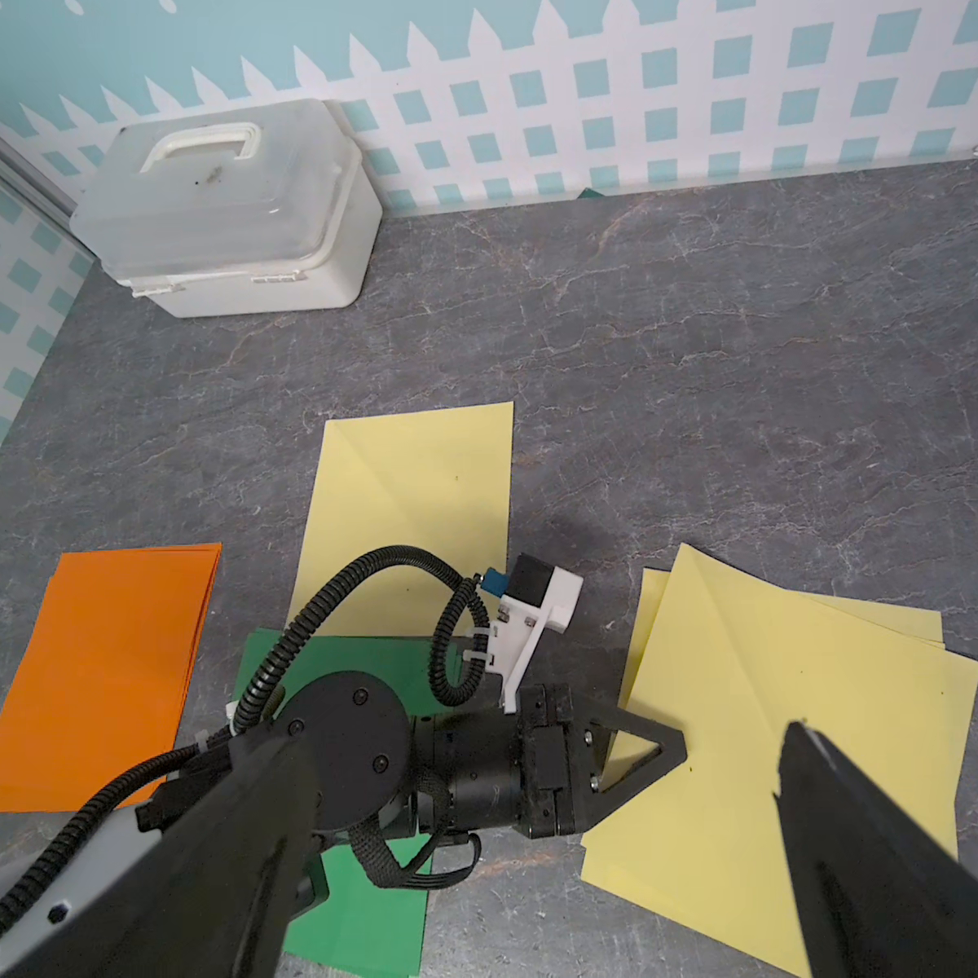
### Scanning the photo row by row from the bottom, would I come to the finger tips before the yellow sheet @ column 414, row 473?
yes

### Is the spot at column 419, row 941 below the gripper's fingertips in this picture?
yes

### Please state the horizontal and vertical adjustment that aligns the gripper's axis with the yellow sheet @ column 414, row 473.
11.2 centimeters left, 13.1 centimeters down

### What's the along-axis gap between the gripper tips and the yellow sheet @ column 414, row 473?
around 37.6 centimeters

